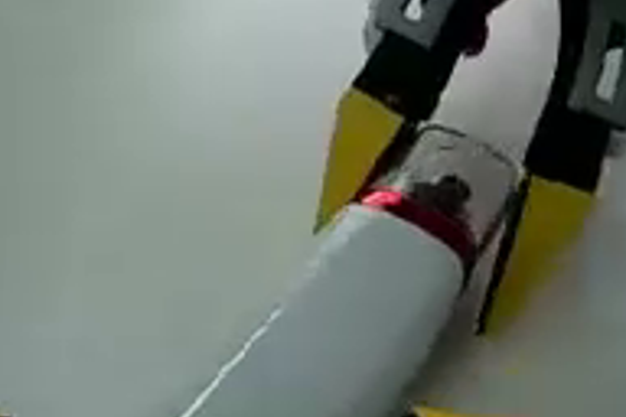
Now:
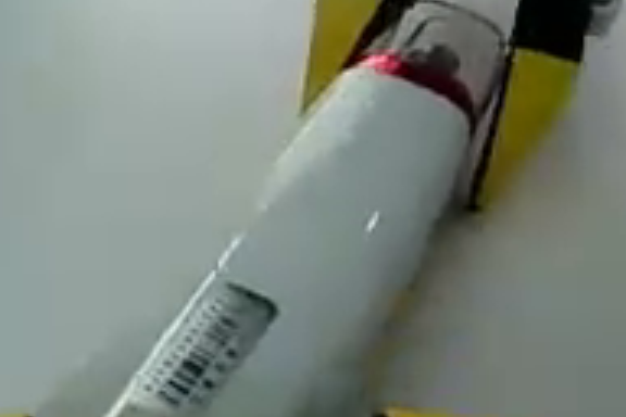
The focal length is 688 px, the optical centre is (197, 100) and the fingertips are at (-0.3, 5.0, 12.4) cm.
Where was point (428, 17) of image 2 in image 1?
[438, 147]
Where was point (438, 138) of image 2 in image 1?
[435, 277]
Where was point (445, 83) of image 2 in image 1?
[444, 224]
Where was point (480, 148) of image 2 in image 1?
[488, 280]
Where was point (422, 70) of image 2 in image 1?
[423, 208]
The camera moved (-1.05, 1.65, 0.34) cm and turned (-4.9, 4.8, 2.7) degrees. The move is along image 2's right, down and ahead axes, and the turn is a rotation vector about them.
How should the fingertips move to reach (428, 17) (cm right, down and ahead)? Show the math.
Match in image 1: (438, 147)
Lens distortion: too large to triangulate
Depth ~ 19.6 cm
Right of the camera ~ 6.9 cm
Down from the camera ~ -2.5 cm
Offset = (right, down, depth) - fingertips = (6.9, -2.5, 19.6) - (-0.3, 5.0, 12.4) = (7.2, -7.5, 7.2) cm
Between the fingers? no
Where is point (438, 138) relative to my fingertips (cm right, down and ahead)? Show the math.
Match in image 1: (435, 277)
Lens distortion: too large to triangulate
Depth ~ 15.8 cm
Right of the camera ~ 5.8 cm
Down from the camera ~ 0.9 cm
Offset = (right, down, depth) - fingertips = (5.8, 0.9, 15.8) - (-0.3, 5.0, 12.4) = (6.1, -4.1, 3.4) cm
Between the fingers? no
